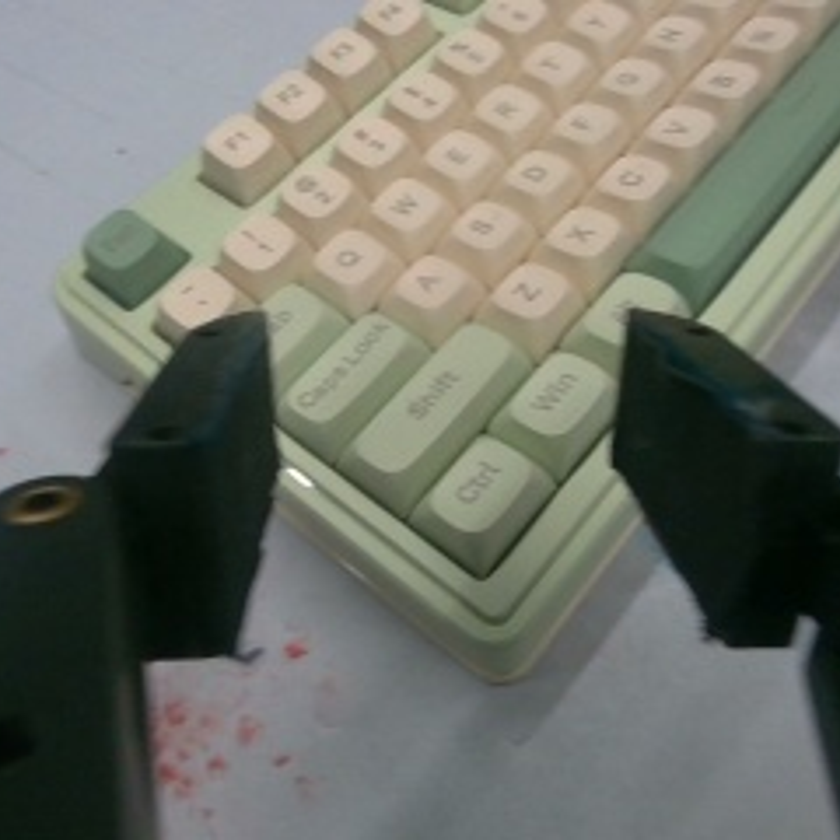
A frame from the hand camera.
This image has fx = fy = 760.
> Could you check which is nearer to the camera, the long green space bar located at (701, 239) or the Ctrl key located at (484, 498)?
the Ctrl key
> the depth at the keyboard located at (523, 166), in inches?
7 inches
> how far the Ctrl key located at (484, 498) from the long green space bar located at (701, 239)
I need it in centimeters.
7 centimeters
